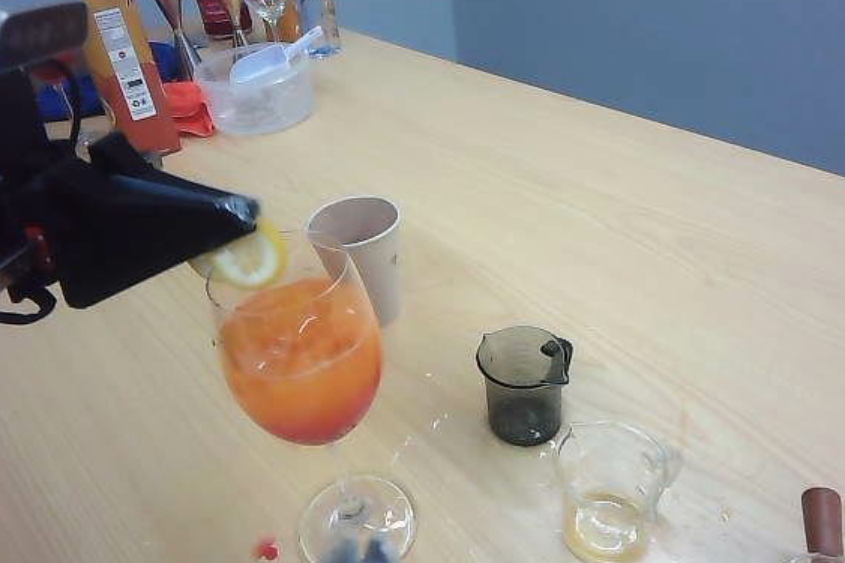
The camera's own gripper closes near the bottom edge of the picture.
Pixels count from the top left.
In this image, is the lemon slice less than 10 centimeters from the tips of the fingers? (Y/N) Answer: N.
